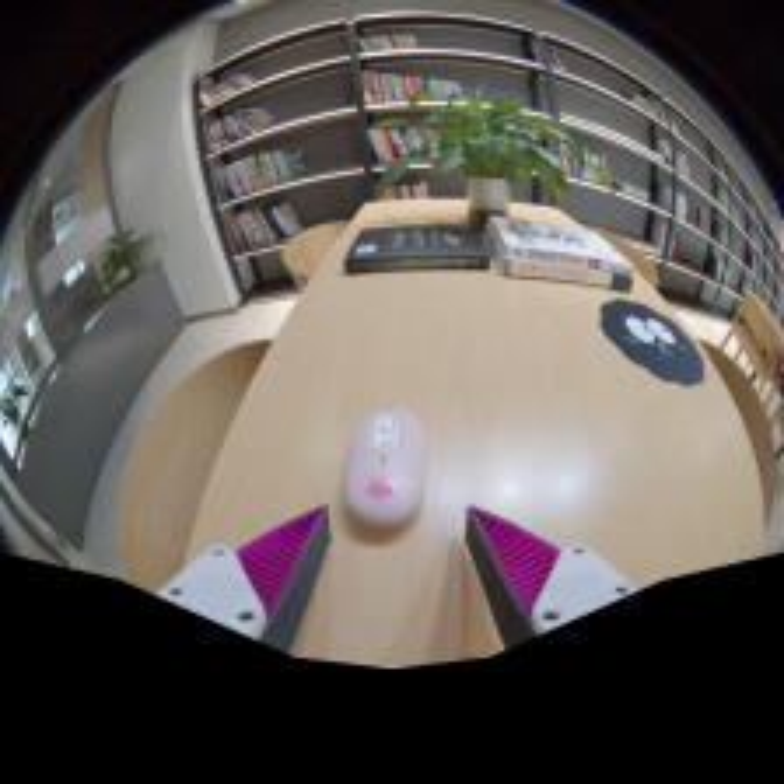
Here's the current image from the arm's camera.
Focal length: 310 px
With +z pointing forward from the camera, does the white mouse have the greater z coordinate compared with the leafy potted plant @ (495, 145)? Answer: no
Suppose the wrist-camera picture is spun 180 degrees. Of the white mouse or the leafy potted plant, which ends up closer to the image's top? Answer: the white mouse
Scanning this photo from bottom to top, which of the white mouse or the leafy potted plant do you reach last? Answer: the leafy potted plant
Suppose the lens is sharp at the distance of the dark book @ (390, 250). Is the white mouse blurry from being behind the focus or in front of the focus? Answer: in front of the focus
